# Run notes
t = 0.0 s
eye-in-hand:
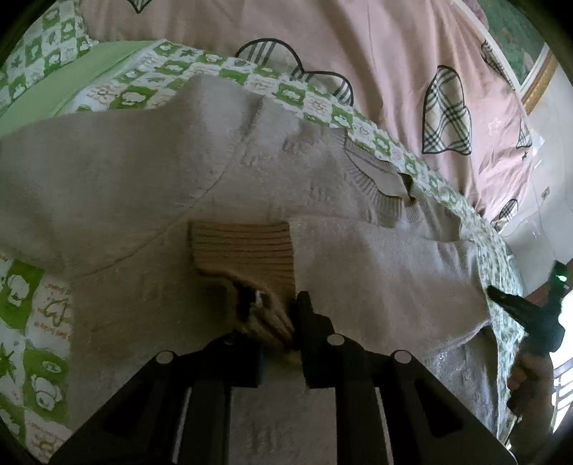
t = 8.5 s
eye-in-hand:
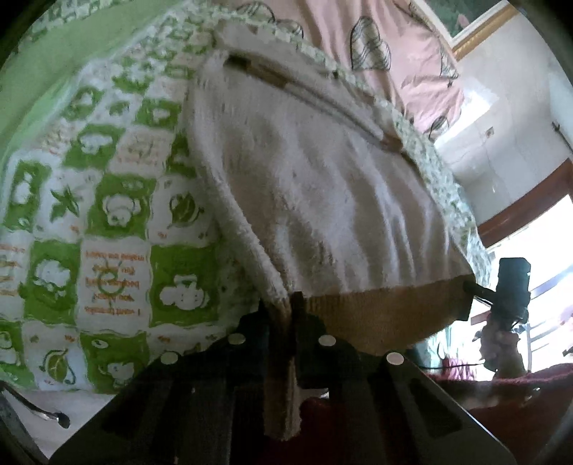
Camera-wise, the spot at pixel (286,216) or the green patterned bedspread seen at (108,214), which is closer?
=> Looks like the green patterned bedspread seen at (108,214).
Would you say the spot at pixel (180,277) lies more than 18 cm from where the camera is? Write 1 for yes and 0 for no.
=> 0
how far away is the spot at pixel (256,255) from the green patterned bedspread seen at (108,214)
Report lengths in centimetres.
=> Around 9.3 cm, point to point.
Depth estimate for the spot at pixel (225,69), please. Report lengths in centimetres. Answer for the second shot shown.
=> 22.3 cm.
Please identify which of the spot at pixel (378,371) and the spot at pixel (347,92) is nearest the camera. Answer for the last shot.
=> The spot at pixel (378,371) is closer.
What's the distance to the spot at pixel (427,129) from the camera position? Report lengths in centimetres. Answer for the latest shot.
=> Around 76.4 cm.
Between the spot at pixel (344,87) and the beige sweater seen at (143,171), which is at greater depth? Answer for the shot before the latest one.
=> the spot at pixel (344,87)
